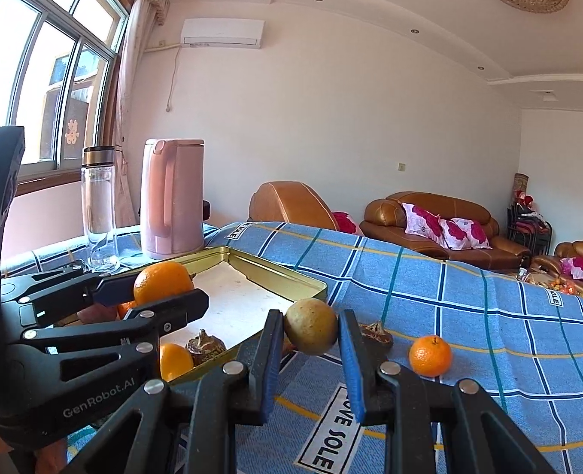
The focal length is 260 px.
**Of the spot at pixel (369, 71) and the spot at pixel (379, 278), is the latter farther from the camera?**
No.

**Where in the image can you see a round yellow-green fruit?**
(311, 332)

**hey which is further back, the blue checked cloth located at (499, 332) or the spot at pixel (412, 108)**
spot at pixel (412, 108)

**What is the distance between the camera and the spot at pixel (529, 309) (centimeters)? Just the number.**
27.1

